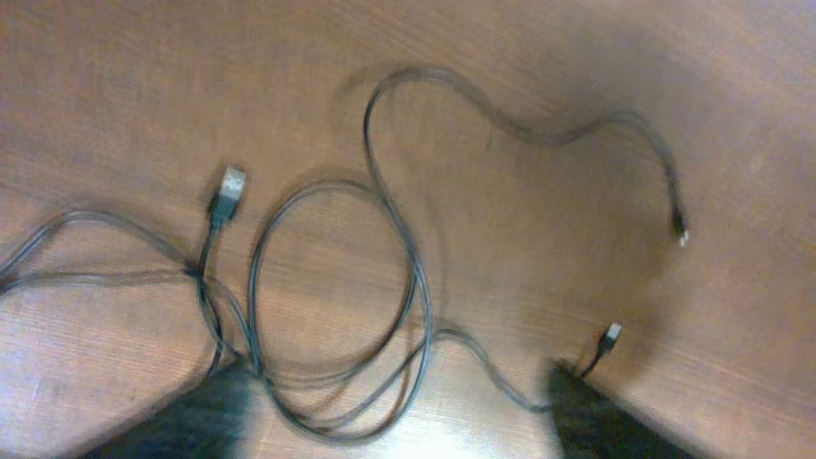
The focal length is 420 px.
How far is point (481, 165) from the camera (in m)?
0.302
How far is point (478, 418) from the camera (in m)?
0.309
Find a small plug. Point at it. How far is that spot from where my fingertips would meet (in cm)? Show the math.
Where the fingertips would meet: at (405, 377), depth ~ 9.5 cm
Small plug: at (225, 202), depth ~ 24.9 cm
Ahead = object depth - fingertip depth = 24.9 - 9.5 = 15.4 cm
Right of the fingertips ~ -11.0 cm
Down from the fingertips ~ -5.1 cm
Total distance = sqrt(ahead**2 + right**2 + down**2) = sqrt(15.4**2 + (-11.0)**2 + (-5.1)**2) = 19.6 cm
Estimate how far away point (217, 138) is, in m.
0.250
